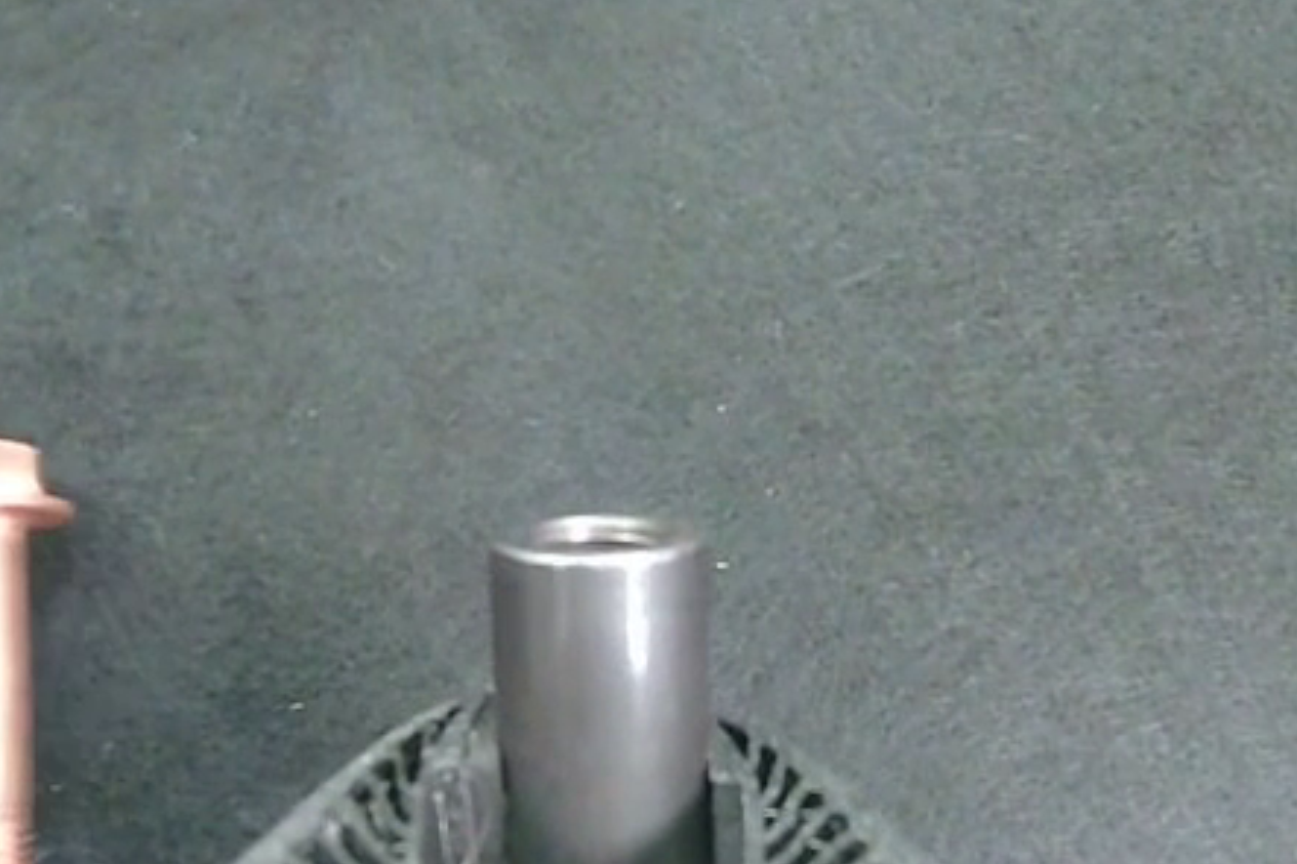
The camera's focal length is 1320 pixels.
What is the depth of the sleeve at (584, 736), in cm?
12.1
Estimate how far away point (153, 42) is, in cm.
19.7
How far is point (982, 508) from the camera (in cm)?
18.8
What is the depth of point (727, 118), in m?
0.201
